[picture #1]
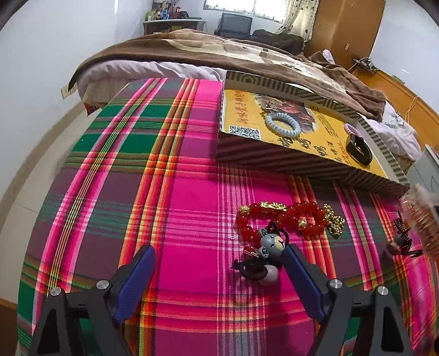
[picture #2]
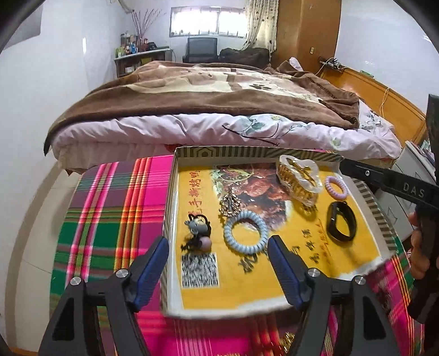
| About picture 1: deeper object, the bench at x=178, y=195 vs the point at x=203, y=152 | the point at x=203, y=152 |
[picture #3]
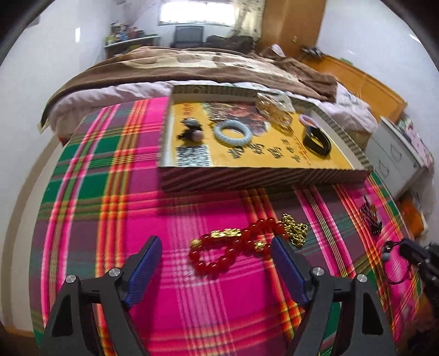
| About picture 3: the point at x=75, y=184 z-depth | 14.8 centimetres |
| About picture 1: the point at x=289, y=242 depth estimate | 13.5 centimetres |
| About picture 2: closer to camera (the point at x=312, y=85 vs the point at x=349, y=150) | the point at x=349, y=150 |
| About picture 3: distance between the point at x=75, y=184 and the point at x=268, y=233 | 22.0 centimetres |
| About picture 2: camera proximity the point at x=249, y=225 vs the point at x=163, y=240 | the point at x=163, y=240 |
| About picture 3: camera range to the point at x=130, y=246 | 12.2 centimetres |
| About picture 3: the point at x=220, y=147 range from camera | 20.6 centimetres |
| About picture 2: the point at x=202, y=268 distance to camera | 16.4 centimetres |
